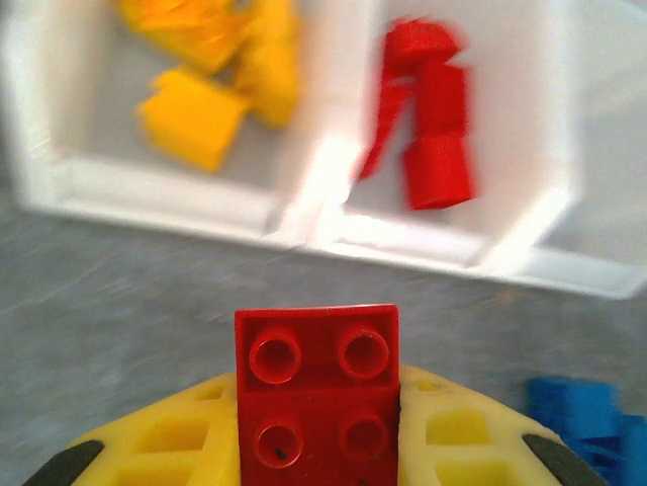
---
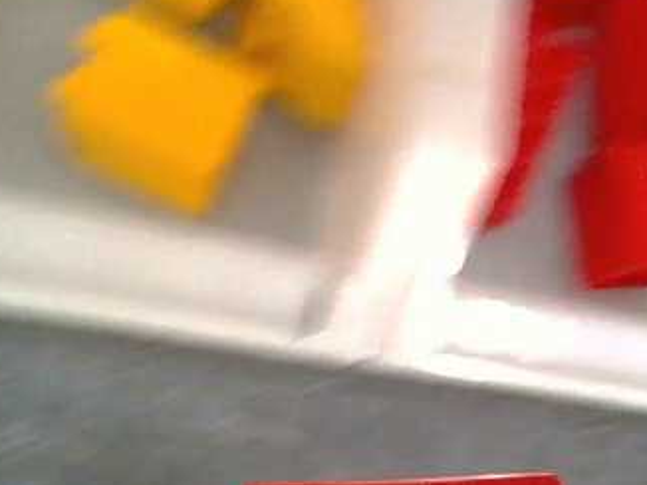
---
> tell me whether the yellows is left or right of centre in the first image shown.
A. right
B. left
B. left
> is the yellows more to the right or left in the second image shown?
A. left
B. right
A. left
